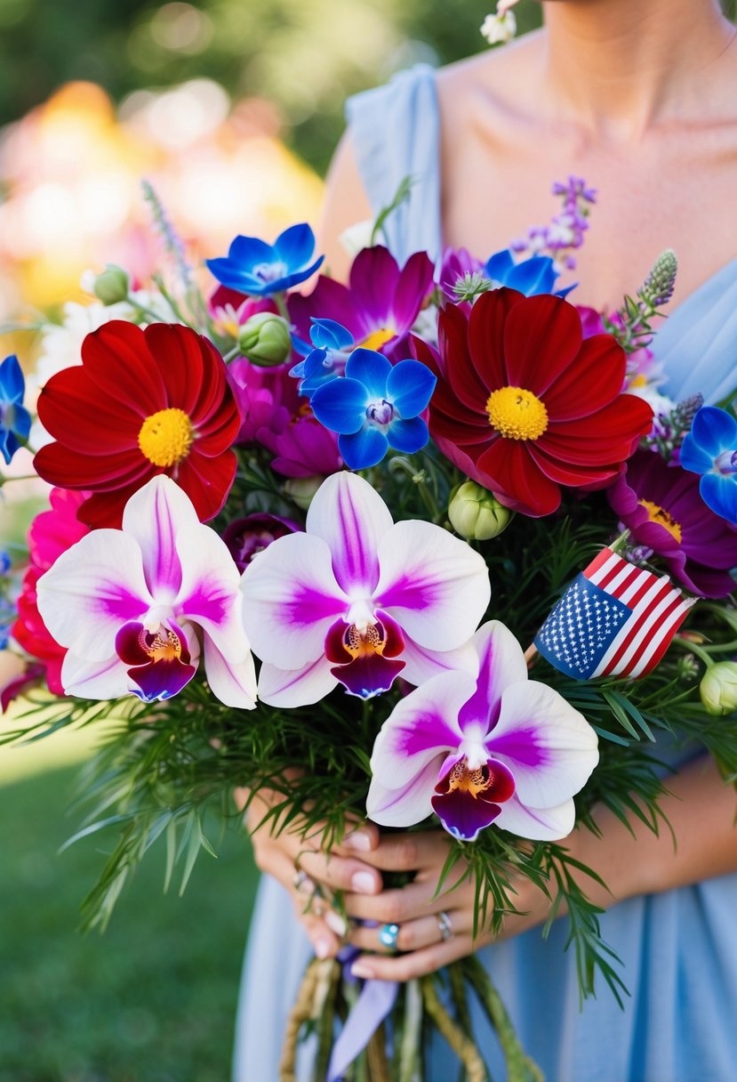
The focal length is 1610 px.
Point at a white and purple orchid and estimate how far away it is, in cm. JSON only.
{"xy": [360, 601], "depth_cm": 61.6}
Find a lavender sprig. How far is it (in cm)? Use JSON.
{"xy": [169, 235], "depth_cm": 74.5}
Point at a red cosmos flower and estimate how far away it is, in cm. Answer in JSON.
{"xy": [531, 399], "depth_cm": 62.7}
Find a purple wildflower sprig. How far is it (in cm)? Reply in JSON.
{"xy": [645, 305], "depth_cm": 66.0}
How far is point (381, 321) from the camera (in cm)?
68.0
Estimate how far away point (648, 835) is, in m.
0.795
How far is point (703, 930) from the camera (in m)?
0.828
